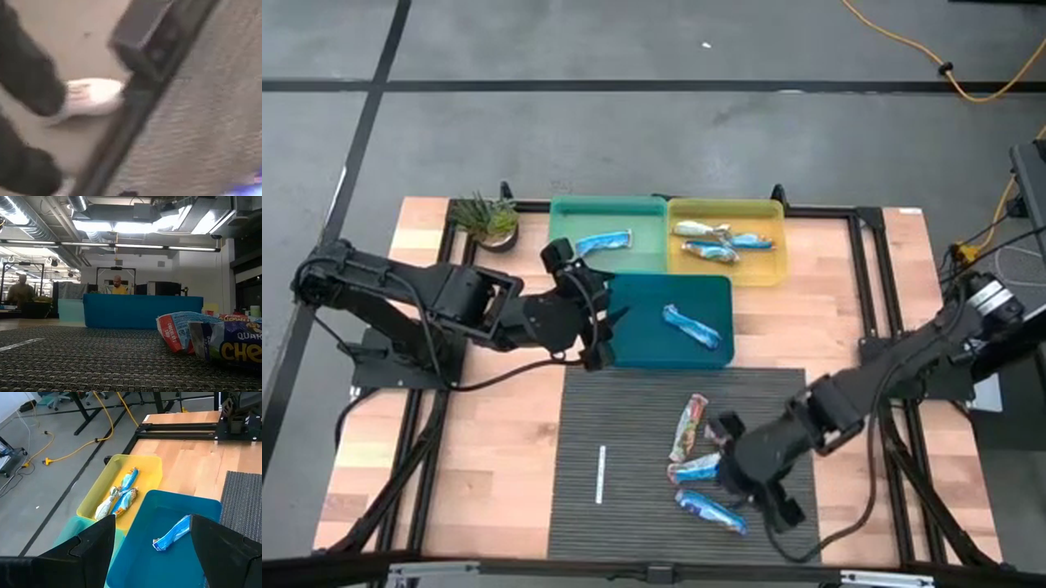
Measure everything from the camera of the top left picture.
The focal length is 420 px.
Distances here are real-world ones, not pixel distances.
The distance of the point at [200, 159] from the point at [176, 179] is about twenty-two millimetres.
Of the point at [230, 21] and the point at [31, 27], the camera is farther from the point at [31, 27].
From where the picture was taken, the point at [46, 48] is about one thousand four hundred twenty-four millimetres away.
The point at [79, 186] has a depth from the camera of two hundred ninety-six millimetres.
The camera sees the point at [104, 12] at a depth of one thousand four hundred eleven millimetres.
